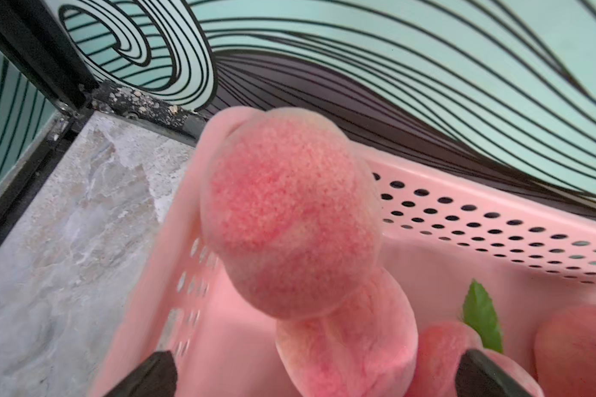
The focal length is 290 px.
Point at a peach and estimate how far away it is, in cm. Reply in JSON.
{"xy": [345, 352], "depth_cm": 12.9}
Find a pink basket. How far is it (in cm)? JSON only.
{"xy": [548, 260], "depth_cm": 20.0}
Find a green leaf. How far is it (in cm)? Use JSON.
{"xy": [477, 308], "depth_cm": 17.4}
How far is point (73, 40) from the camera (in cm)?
21.8
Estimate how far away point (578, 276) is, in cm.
21.1
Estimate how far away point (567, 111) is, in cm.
15.5
